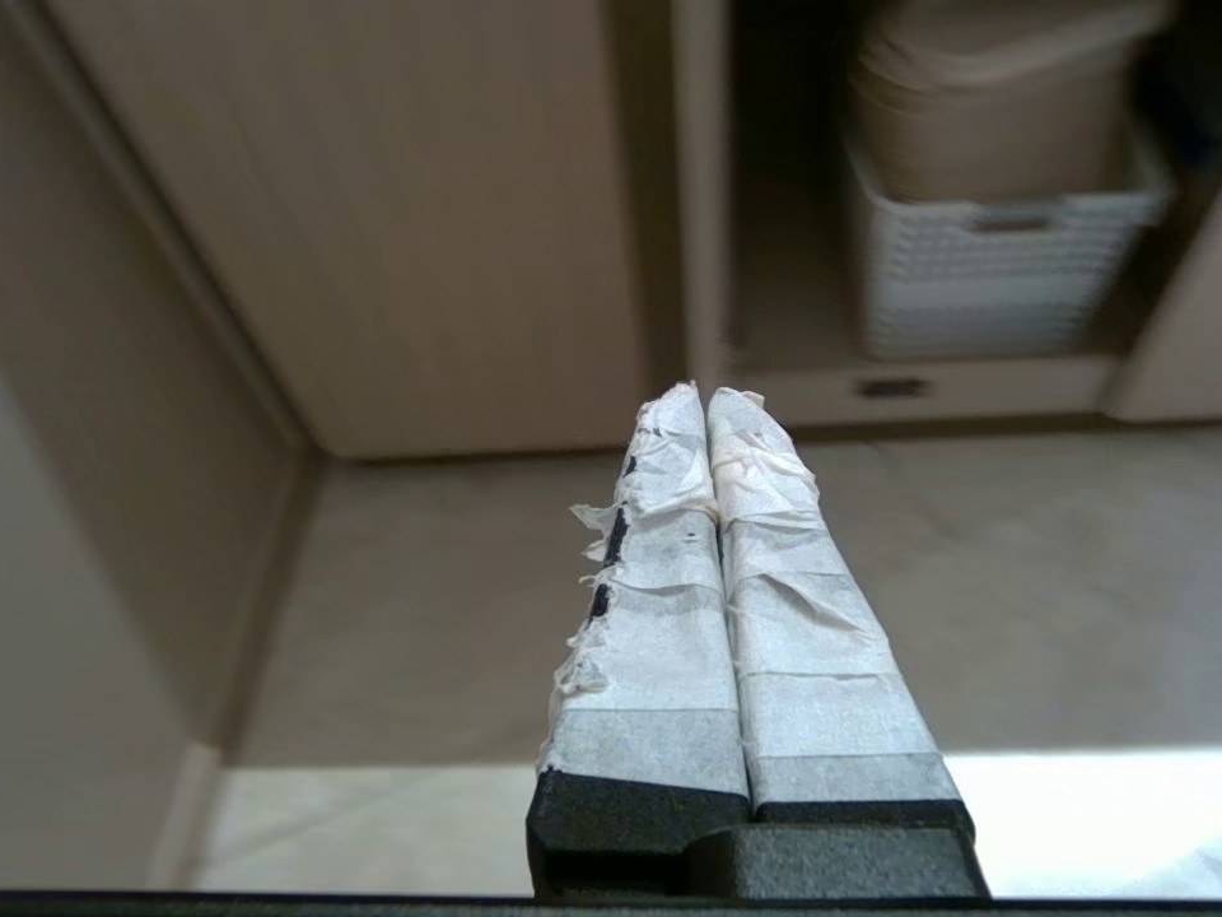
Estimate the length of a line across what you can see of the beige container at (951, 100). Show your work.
True size ~ 23.4 cm
Edges: (852, 100), (1123, 100)
Size in the image = 1123 - 852 = 271 px
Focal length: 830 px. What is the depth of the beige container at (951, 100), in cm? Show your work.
Distance = focal length * true size / size in the image = 830 * 23.4 / 271 = 71.7 cm
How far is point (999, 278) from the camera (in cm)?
81.7
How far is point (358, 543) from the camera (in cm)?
91.8
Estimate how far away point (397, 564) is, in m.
0.897
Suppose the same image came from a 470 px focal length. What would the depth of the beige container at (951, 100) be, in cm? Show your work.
Distance = focal length * true size / size in the image = 470 * 23.4 / 271 = 40.6 cm
